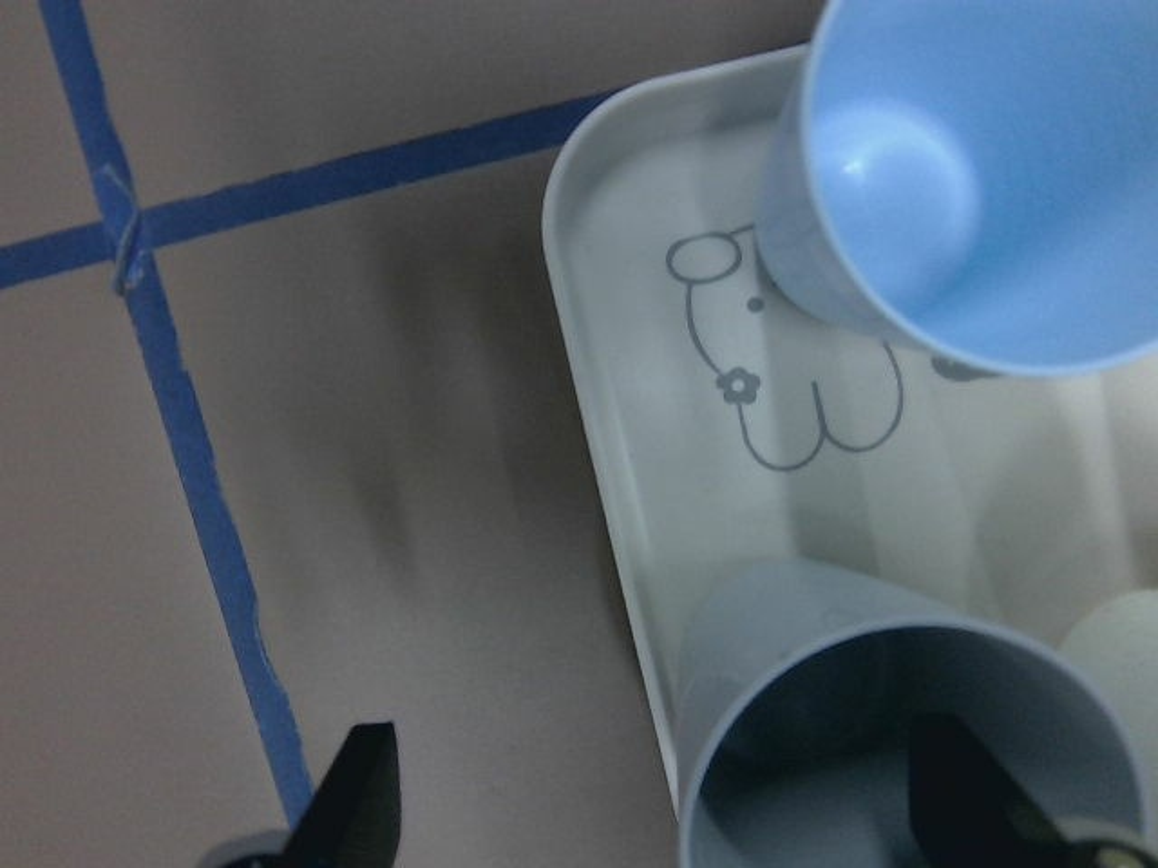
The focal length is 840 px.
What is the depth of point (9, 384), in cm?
20.4
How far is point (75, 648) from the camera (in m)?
0.211
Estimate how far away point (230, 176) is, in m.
0.203
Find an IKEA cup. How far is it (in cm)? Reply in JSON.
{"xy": [835, 700], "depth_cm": 20.9}
